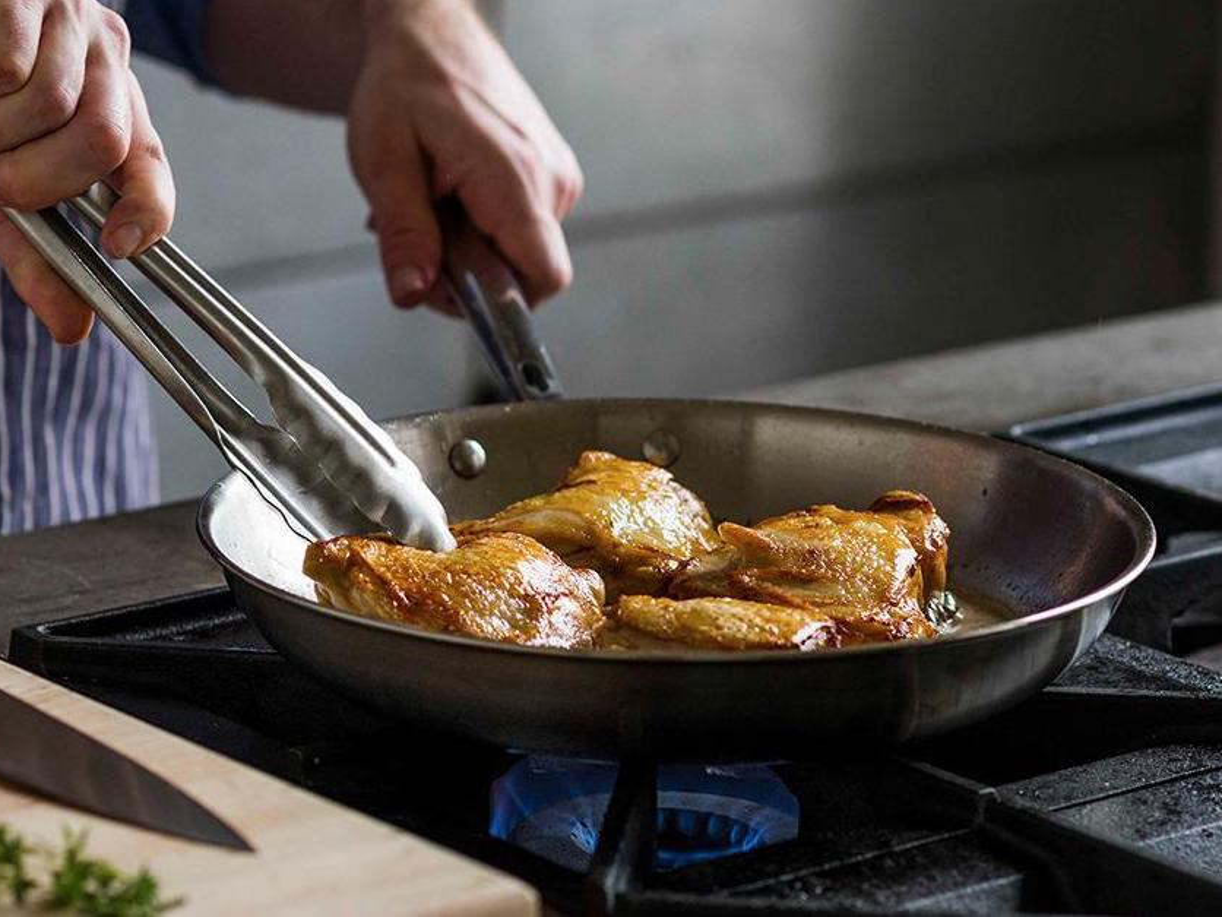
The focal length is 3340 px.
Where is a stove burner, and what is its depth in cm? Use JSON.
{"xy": [681, 819], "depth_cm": 106.5}
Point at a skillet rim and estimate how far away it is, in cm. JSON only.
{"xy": [839, 653], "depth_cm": 96.3}
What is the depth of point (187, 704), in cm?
110.3
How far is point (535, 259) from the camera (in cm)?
143.6
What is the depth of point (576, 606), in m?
1.051
